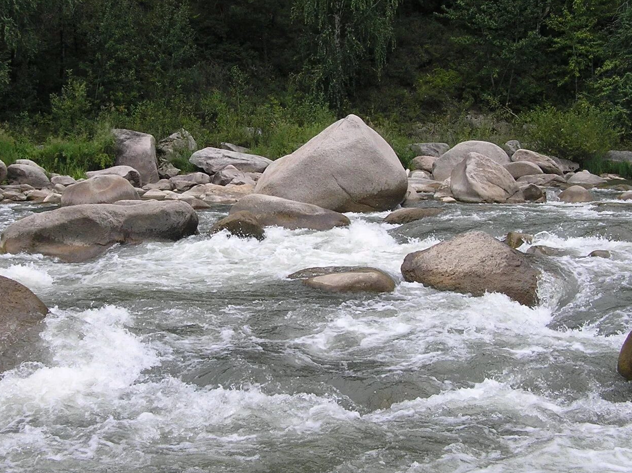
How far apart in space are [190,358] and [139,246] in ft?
13.9

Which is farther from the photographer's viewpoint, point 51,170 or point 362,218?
point 51,170

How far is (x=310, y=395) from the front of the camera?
509 cm

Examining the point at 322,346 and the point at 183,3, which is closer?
the point at 322,346

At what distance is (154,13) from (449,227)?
61.0 feet

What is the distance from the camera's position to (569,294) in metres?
7.39

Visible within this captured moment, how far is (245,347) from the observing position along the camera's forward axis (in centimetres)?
592

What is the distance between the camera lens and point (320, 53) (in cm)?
2577

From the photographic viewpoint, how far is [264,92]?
27374mm

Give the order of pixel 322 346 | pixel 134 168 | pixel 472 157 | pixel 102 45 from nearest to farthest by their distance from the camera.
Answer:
pixel 322 346, pixel 472 157, pixel 134 168, pixel 102 45

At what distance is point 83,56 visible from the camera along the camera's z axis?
2508 centimetres

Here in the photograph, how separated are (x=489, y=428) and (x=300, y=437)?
1113mm

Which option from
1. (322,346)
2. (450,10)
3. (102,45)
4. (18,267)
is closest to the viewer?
(322,346)

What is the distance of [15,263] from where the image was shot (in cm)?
856

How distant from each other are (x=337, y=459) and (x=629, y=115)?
21.8 m

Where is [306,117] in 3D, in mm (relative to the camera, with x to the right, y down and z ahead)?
(-288, -3520, 22735)

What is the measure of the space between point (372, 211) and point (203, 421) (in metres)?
8.28

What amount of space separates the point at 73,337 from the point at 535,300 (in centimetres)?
402

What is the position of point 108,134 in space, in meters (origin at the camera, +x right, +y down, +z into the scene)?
(-5.17, -2.53, 18.97)

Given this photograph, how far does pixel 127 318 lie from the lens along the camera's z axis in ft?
21.5

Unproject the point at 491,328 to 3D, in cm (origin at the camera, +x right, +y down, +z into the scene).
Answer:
(142, 74, 639)

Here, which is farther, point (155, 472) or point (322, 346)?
point (322, 346)

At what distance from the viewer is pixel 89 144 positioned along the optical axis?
1866 cm
